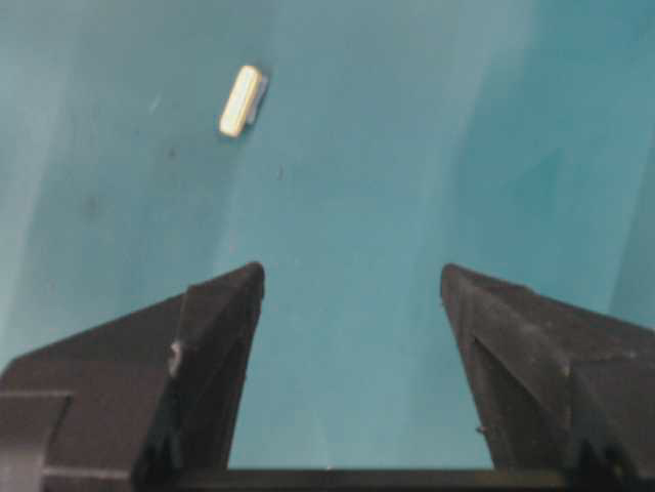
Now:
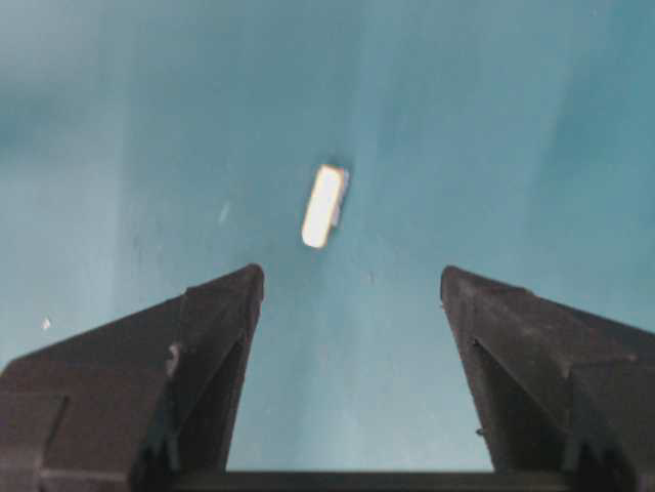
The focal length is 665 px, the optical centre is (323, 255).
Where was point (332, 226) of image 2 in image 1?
[247, 119]
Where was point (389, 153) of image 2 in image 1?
[304, 64]
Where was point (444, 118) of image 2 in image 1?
[353, 40]
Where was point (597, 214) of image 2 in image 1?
[488, 137]
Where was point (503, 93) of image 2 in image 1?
[404, 25]
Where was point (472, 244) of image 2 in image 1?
[375, 152]
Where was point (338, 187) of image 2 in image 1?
[255, 85]
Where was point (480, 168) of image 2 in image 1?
[383, 86]
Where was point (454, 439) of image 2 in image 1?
[354, 344]
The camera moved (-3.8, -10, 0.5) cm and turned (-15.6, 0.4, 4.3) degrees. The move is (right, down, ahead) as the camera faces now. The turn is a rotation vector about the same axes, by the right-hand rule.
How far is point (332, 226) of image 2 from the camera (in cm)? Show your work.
In image 1: (247, 119)
Lens distortion: small
Without the rotation = (247, 119) rotated by (15.6, -0.4, -4.3) degrees = (216, -79)
Shift in y = -79 - 226 = -305 px
Pixels from centre = -79 - 255 = -334 px
Depth = (focal length * move down - pixels from centre * move ahead) / shift = (665 * (-10) - (-334) * 0.5) / (-305) = (-6650 - (-167)) / (-305) = -6483 / (-305) = 21.3 cm
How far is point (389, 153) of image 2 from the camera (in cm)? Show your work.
In image 1: (304, 64)
Lens distortion: small
Without the rotation = (304, 64) rotated by (15.6, -0.4, -4.3) degrees = (273, -152)
Shift in y = -152 - 153 = -305 px
Pixels from centre = -152 - 255 = -407 px
Depth = (focal length * move down - pixels from centre * move ahead) / shift = (665 * (-10) - (-407) * 0.5) / (-305) = (-6650 - (-203.5)) / (-305) = -6446.5 / (-305) = 21.1 cm
